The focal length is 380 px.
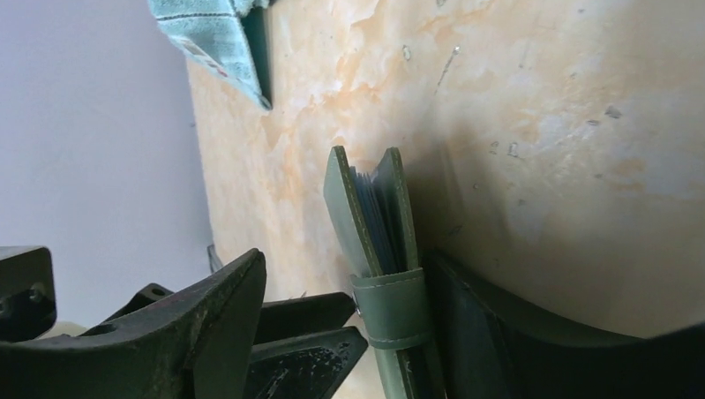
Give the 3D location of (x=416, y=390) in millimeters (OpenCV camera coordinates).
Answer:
(21, 61, 121)

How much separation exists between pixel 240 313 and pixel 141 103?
548 mm

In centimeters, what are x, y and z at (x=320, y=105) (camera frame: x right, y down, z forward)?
(-1.7, -5.2, 21.3)

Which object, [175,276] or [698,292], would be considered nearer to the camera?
[698,292]

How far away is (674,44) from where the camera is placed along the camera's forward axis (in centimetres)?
7.5

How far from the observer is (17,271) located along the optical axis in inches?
6.66

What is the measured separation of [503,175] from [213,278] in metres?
0.09

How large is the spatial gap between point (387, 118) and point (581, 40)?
82mm

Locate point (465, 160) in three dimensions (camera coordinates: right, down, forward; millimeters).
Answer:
(38, -13, 129)

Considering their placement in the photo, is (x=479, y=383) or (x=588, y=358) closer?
(x=588, y=358)

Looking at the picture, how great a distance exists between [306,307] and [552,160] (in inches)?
5.99

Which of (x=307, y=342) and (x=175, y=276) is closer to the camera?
(x=307, y=342)

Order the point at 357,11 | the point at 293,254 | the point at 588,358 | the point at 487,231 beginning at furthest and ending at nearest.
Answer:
the point at 293,254, the point at 357,11, the point at 487,231, the point at 588,358

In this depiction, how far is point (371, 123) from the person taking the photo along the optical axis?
0.17 metres

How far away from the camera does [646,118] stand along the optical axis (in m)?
0.08

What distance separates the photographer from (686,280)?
0.08 meters

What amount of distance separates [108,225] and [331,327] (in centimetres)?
51.5

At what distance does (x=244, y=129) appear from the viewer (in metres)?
0.35

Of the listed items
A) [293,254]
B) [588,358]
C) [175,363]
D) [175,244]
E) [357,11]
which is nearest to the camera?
[588,358]

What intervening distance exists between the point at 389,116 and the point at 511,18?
0.212 ft

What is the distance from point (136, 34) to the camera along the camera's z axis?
530 mm

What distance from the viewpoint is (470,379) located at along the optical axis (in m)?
0.10

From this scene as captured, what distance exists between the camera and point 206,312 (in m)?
0.09
